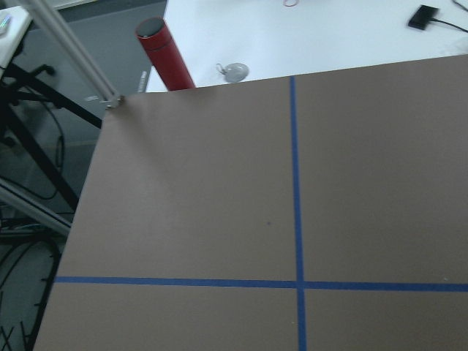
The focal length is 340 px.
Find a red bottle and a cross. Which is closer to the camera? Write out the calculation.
Red bottle: at (167, 58), depth ≈ 65.8 cm
Cross: at (300, 285), depth ≈ 46.3 cm
Depths: 46.3 < 65.8
Closer to the camera: cross
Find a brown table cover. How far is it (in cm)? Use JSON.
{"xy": [191, 191], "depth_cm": 57.8}
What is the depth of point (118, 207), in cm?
59.5
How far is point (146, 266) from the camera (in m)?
0.529
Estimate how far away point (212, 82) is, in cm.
82.5
